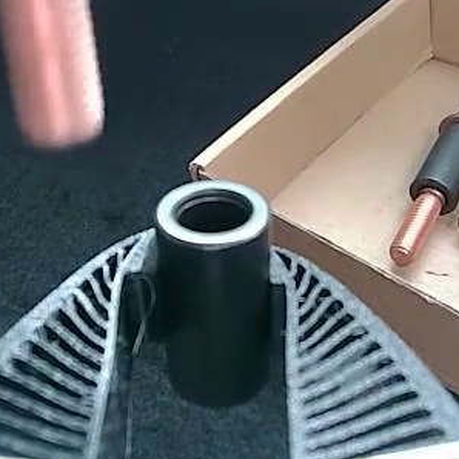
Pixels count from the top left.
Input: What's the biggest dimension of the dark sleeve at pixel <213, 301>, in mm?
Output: roughly 42mm
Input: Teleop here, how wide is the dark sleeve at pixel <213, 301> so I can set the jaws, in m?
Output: roughly 0.019m
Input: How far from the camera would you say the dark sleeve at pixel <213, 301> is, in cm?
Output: roughly 11.4cm
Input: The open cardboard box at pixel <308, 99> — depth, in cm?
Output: roughly 27.3cm
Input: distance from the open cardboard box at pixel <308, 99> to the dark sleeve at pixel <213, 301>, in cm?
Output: roughly 16.9cm
